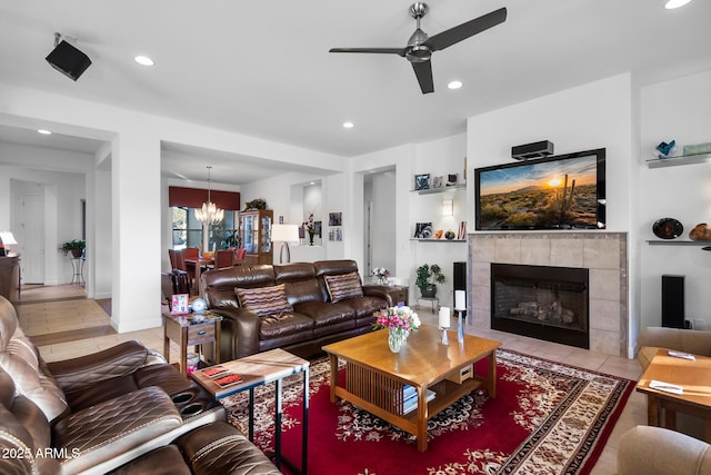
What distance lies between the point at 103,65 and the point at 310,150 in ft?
12.0

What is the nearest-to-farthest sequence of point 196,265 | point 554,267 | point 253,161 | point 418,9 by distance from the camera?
point 418,9 → point 554,267 → point 253,161 → point 196,265

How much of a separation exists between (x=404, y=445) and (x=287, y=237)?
12.5ft

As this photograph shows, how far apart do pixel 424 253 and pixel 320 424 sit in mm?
4249

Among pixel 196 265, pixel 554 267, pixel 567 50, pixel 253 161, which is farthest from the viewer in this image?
pixel 196 265

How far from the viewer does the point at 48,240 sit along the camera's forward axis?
8.80 meters

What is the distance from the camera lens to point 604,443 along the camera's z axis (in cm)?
211

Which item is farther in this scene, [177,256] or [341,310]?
[177,256]

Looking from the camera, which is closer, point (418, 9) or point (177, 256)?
point (418, 9)

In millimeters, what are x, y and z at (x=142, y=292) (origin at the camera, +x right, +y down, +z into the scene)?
(-2888, 739, 4730)

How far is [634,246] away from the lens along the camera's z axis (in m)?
3.72

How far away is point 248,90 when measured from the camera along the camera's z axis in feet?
13.0

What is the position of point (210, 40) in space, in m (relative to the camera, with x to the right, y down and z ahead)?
(-1.23, -1.67, 2.96)

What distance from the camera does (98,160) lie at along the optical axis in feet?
21.1

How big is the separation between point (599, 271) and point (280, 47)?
3930 millimetres

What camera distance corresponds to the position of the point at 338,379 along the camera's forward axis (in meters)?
2.99

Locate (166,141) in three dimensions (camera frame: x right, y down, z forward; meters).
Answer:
(-2.67, -1.35, 4.92)

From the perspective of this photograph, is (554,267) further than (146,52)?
Yes

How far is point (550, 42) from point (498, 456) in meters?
3.19

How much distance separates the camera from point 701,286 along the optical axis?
357cm

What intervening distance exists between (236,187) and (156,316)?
667cm

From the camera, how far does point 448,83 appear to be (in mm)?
3770

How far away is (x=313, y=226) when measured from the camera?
8.36 metres
